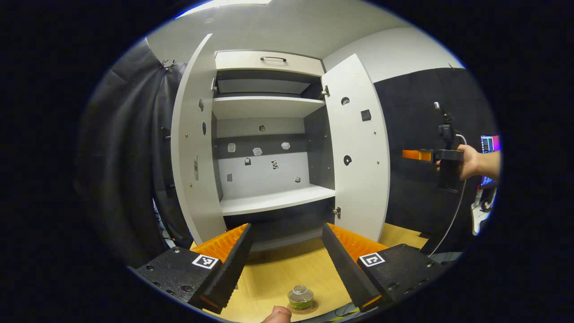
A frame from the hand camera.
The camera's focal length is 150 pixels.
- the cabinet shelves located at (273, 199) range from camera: 0.554 m.
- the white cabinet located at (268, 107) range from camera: 0.585 m.
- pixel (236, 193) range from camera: 0.694 m.
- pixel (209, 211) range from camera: 0.281 m.
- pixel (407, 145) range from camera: 0.769 m.
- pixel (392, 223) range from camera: 0.815 m.
